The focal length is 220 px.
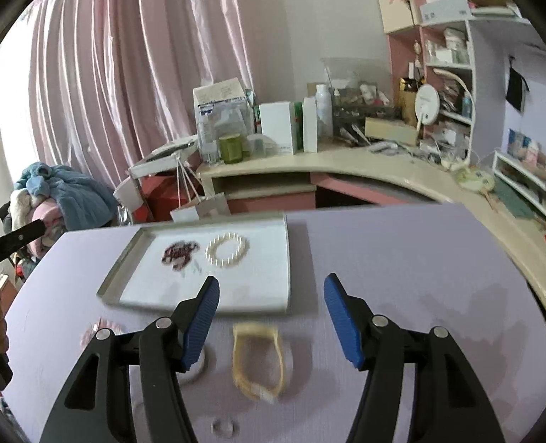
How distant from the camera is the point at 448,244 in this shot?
0.286 meters

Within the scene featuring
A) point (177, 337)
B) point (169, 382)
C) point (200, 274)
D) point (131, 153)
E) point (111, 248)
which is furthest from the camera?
point (131, 153)

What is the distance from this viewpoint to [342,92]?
78.2cm

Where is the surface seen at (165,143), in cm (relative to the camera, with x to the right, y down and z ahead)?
(-55.4, -40.5, 98.7)

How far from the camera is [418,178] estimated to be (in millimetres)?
522

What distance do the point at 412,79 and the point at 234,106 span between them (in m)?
0.800

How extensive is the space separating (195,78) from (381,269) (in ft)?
3.524

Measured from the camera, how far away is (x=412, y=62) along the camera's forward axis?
2.419ft

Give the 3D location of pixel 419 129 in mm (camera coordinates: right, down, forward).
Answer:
(591, -374, 681)

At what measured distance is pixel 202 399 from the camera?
0.158 meters

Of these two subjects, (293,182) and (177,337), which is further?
(293,182)

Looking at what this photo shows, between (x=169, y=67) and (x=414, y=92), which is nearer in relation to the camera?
(x=414, y=92)

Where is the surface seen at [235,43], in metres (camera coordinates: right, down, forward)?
(-0.164, -0.791, 0.726)

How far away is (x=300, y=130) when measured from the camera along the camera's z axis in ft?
2.467

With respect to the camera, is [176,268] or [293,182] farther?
[293,182]

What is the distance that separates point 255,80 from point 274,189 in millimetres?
512

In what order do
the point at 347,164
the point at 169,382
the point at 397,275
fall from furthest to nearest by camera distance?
the point at 347,164
the point at 397,275
the point at 169,382

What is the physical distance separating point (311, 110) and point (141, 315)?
72.8 centimetres

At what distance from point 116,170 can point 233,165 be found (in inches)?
31.18

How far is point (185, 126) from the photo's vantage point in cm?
91.5

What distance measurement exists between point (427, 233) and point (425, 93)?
675mm

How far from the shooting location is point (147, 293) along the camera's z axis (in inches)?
11.14

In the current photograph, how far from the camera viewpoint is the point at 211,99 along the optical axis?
728 mm
